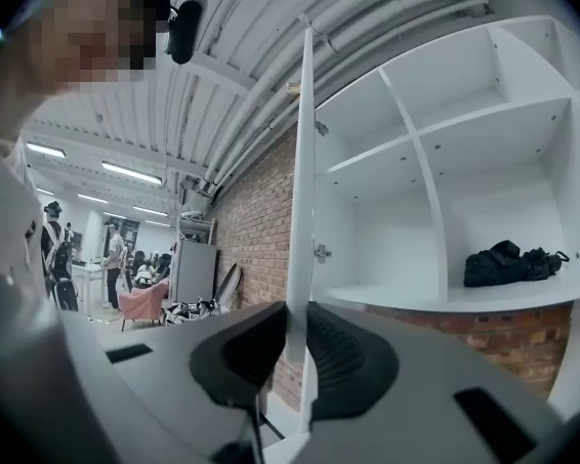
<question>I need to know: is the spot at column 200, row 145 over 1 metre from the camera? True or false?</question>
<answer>True</answer>
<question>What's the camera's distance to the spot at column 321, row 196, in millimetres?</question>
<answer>It's about 440 millimetres away.</answer>
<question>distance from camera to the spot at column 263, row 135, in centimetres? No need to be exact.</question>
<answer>I'd estimate 136 centimetres.</answer>
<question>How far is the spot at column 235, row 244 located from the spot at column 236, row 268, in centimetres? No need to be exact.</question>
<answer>Looks like 43 centimetres.</answer>
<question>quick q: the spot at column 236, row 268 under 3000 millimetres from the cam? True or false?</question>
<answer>True</answer>
